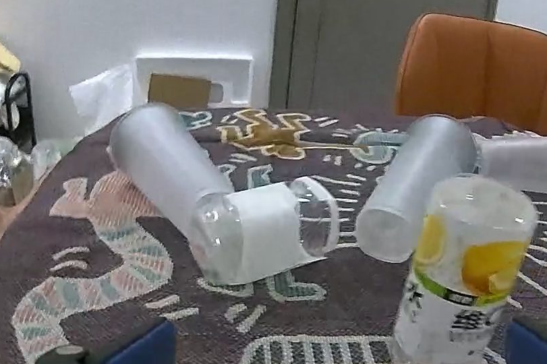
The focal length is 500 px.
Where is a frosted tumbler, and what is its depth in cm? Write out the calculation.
Pixel: (154, 147)
Endpoints: (141, 191), (194, 140)
Apparent size = √((194 − 141)² + (191 − 140)²) = 74 px
Actual size ≈ 6.5 cm
Depth = focal length × actual size / apparent size = 500 × 6.5 / 74 = 43.9 cm
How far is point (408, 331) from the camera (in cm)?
28.6
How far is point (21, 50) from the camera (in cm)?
158.6
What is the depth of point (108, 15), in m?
1.611
